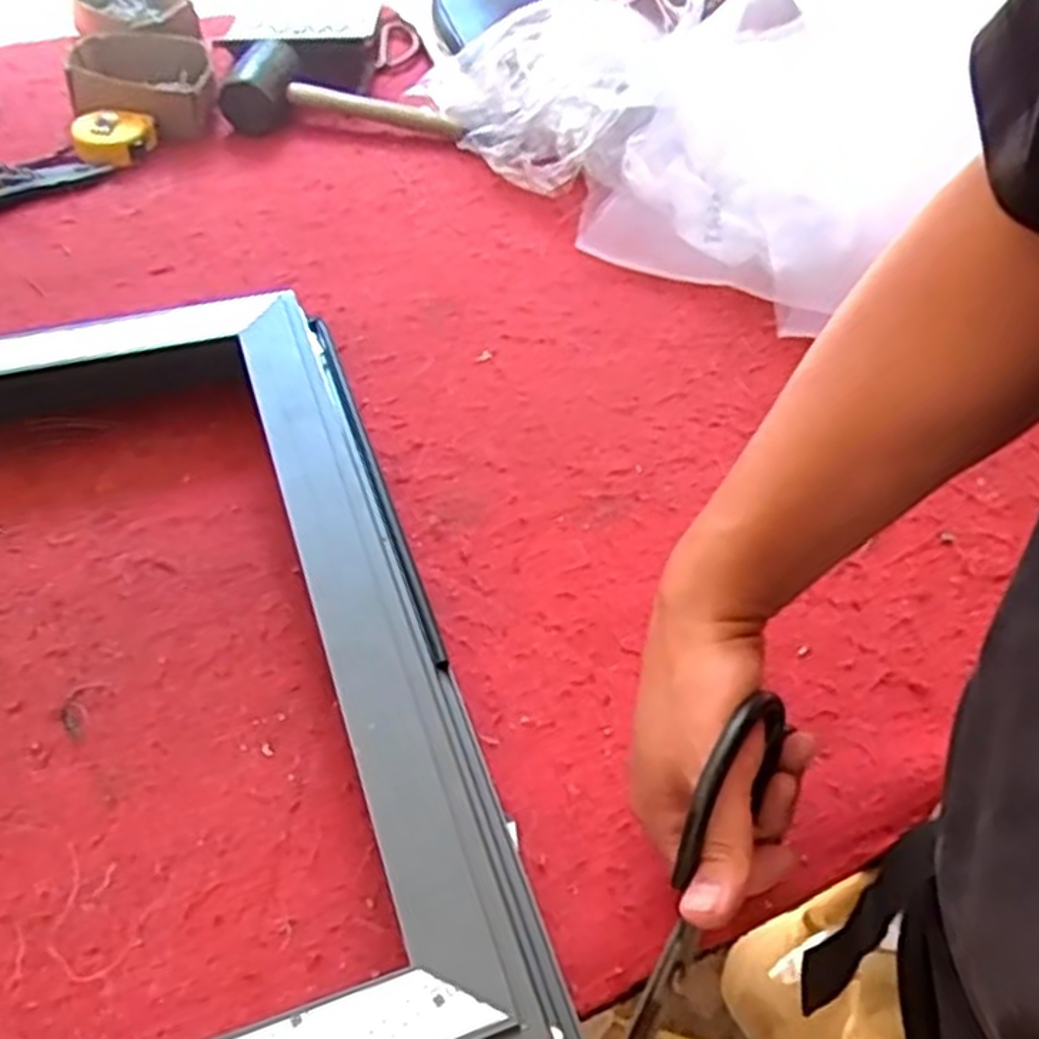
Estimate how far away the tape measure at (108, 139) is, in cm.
93.2
